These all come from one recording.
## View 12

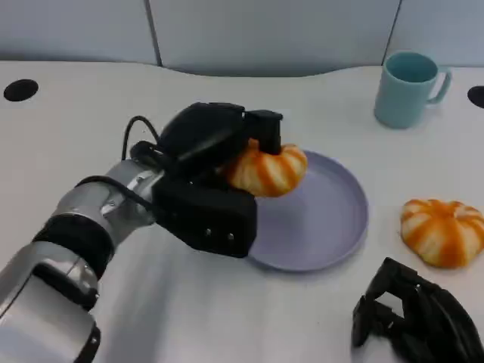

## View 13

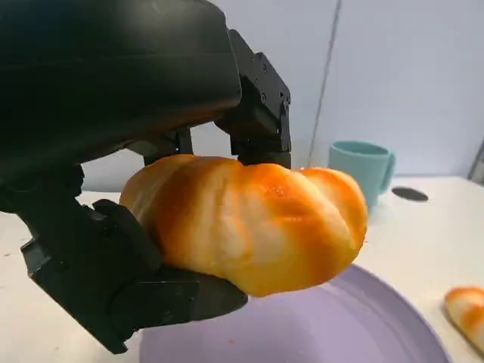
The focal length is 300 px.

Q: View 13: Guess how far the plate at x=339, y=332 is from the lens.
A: about 23.2 centimeters
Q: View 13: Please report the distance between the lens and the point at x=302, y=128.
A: about 46.5 centimeters
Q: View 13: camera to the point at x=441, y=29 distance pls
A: about 41.4 centimeters
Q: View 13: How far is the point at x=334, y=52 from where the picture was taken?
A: about 40.8 centimeters
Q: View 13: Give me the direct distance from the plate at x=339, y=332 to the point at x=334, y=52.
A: about 34.9 centimeters
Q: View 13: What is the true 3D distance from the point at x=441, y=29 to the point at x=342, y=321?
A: about 42.2 centimeters
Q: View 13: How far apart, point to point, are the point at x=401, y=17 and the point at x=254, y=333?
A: about 43.1 centimeters
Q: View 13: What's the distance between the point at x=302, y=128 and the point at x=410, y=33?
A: about 19.5 centimeters
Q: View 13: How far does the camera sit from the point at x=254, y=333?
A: about 22.7 centimeters
